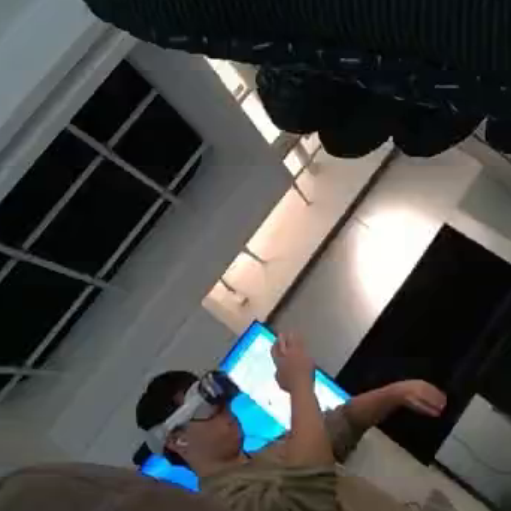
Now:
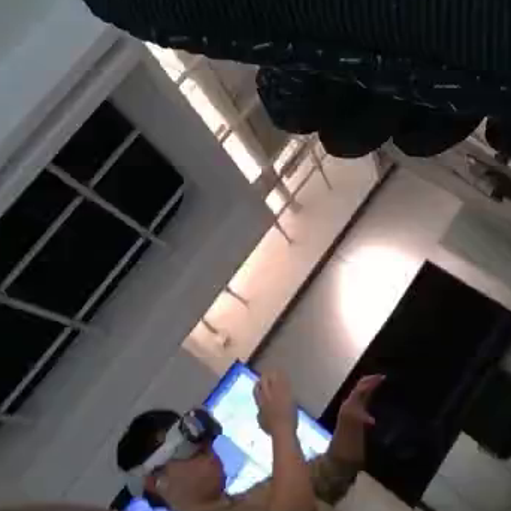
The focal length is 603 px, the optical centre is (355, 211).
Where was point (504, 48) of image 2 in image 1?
on the gripper
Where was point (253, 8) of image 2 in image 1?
on the gripper
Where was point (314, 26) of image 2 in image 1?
on the gripper
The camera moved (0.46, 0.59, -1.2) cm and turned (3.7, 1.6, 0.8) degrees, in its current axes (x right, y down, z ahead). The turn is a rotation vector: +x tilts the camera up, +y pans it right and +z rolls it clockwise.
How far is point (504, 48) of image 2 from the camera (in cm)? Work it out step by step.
In image 1: it moves with the camera, so can't triangulate
Depth ≈ 6.4 cm
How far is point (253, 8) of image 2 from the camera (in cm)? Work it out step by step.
In image 1: it moves with the camera, so can't triangulate
Depth ≈ 7.5 cm
